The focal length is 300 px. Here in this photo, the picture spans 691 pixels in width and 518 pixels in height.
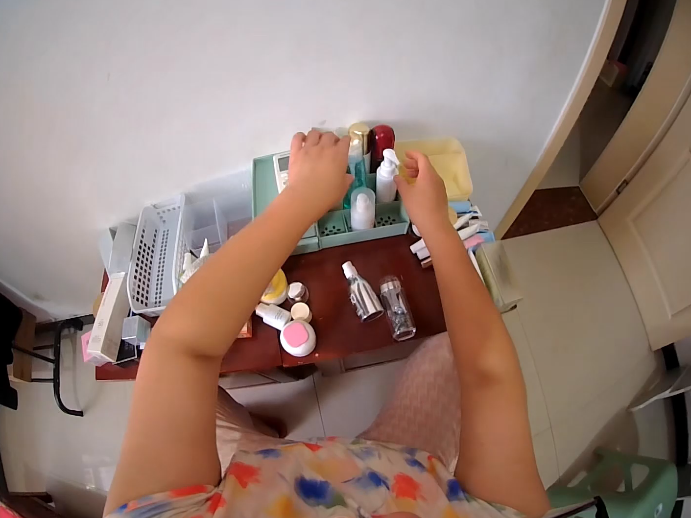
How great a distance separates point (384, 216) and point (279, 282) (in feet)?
0.876

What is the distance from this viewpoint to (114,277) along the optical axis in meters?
0.513

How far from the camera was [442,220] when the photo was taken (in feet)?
1.367

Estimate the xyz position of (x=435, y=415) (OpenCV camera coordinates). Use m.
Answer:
(0.154, 0.266, 0.447)

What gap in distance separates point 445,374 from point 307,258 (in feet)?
1.137

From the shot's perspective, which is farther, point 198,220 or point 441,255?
point 198,220

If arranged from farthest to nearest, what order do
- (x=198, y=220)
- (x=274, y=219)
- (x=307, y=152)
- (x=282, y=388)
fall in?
1. (x=282, y=388)
2. (x=198, y=220)
3. (x=307, y=152)
4. (x=274, y=219)

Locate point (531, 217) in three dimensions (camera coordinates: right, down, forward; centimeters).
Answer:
(88.4, -20.0, 122.5)

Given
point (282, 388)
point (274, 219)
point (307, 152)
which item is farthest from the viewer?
point (282, 388)

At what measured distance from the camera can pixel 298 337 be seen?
0.469 m

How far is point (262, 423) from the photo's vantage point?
0.855 metres

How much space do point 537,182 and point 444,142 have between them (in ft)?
1.312

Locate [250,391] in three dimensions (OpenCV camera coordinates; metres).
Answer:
(-0.320, 0.448, 0.909)

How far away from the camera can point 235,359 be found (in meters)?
0.531

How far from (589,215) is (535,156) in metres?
0.988

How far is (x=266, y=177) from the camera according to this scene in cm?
55.7

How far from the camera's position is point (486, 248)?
0.518m

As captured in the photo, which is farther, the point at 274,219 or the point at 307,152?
the point at 307,152

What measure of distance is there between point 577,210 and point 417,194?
140.3cm

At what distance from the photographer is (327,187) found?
0.367 metres

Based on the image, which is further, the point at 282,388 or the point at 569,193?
the point at 569,193

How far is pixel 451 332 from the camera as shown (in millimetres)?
395

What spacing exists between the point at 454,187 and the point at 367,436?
0.598 meters
